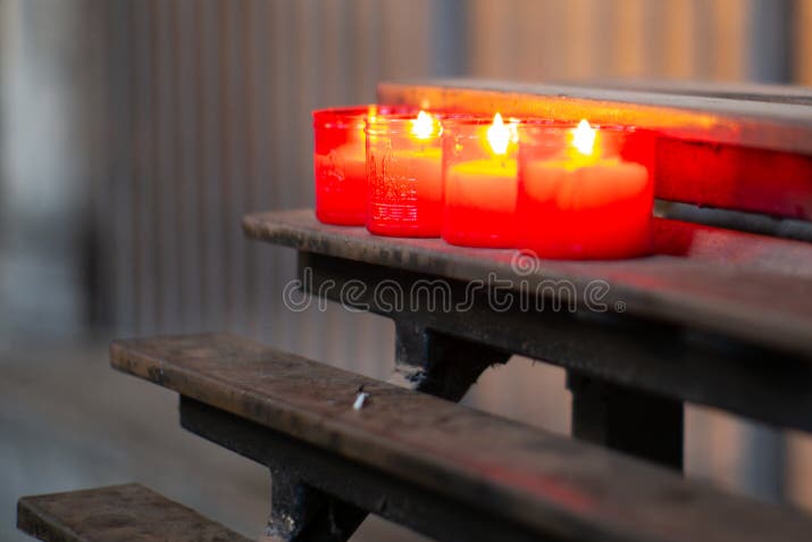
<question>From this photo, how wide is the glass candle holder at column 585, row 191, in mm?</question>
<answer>71 mm</answer>
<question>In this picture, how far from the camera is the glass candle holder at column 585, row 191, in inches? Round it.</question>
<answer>39 in</answer>
